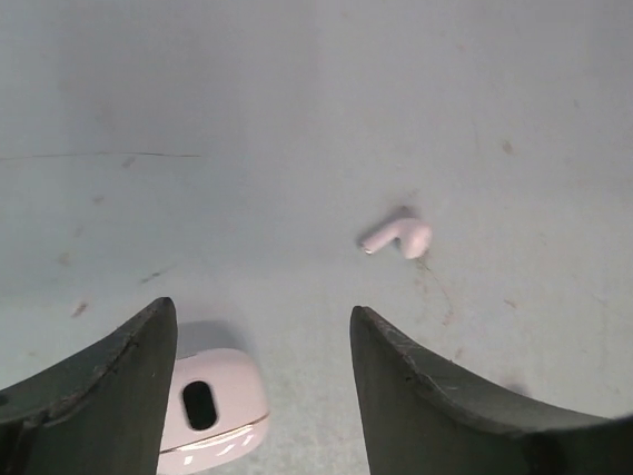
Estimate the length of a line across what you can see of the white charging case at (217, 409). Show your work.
Actual size ≈ 4.8 cm
Edges: (209, 467), (227, 349)
Size in the image = √((227 - 209)² + (467 - 349)²) = 119 px
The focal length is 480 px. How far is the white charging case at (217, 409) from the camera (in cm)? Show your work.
Depth = focal length × actual size / size in the image = 480 × 4.8 / 119 = 19.4 cm
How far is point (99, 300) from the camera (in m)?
0.194
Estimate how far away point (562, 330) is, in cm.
24.5
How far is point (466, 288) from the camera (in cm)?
23.1
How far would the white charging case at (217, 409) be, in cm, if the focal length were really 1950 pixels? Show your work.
Depth = focal length × actual size / size in the image = 1950 × 4.8 / 119 = 78.7 cm
